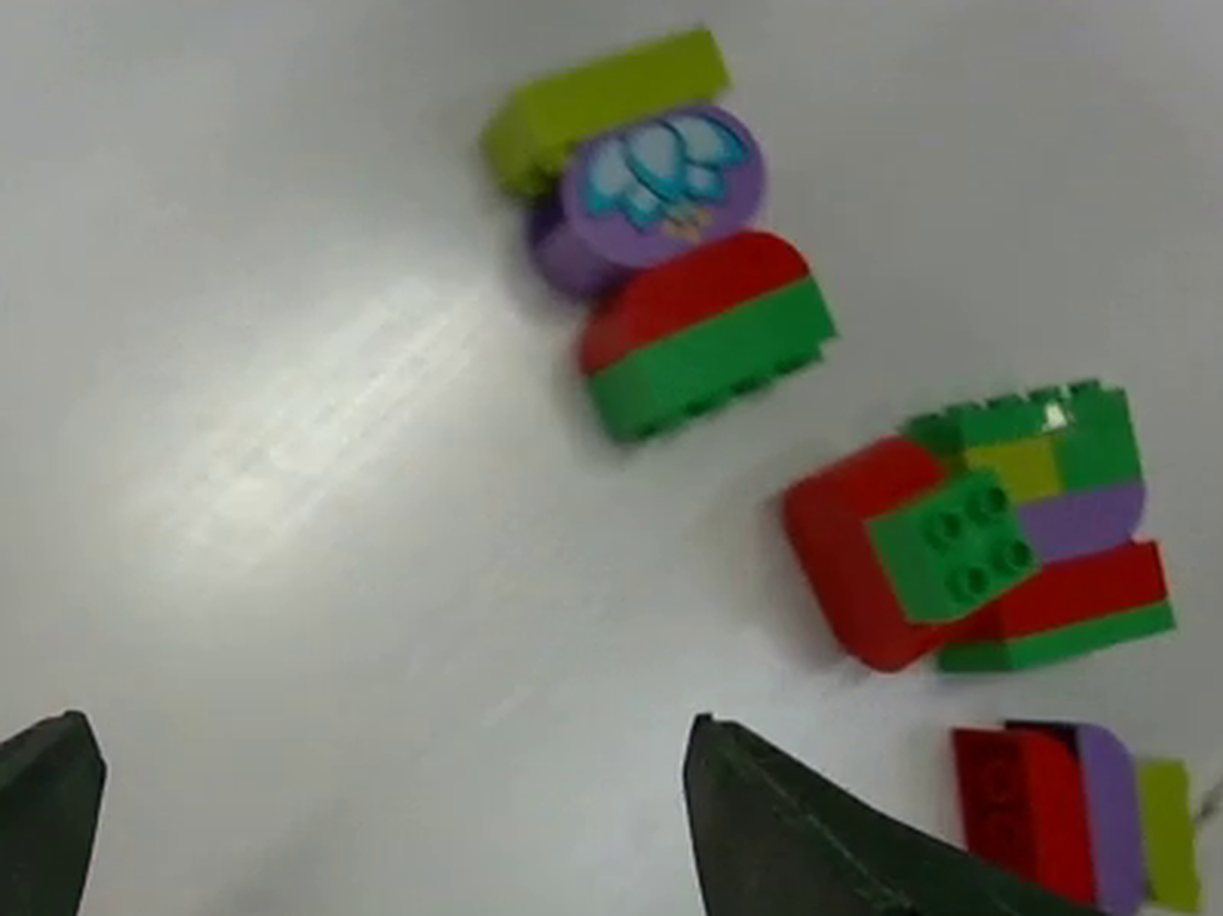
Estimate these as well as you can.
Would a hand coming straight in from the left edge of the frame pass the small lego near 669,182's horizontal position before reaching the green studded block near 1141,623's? Yes
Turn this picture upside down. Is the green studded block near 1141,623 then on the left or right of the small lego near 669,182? Left
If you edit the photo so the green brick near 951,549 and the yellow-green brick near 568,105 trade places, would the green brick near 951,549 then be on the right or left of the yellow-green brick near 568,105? Left
